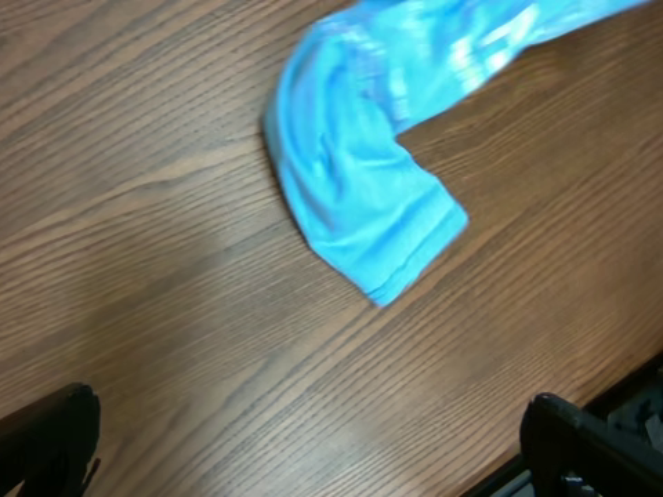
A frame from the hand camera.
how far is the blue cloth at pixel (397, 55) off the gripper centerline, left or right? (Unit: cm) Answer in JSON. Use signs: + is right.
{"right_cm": 6.5}
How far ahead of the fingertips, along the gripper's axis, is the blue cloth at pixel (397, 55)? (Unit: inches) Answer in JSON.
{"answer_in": 12.2}
